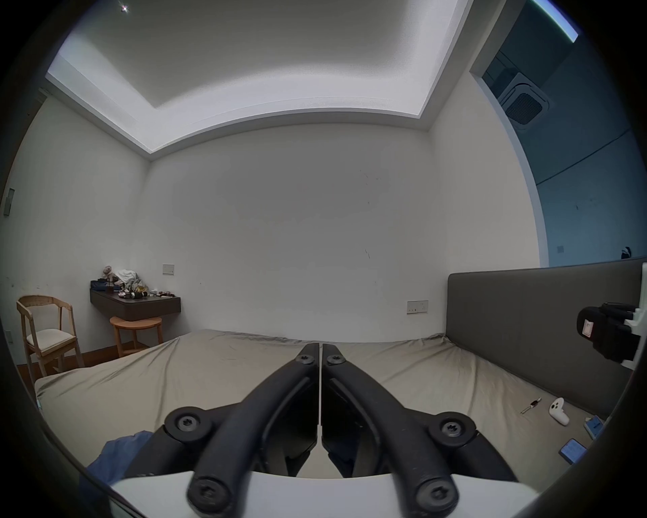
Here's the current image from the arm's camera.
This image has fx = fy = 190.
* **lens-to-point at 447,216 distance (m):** 1.34
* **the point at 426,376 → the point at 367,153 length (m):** 1.63
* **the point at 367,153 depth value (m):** 1.45
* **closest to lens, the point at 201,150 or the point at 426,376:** point at 426,376
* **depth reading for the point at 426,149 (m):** 1.42
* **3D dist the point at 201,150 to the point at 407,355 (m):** 2.59
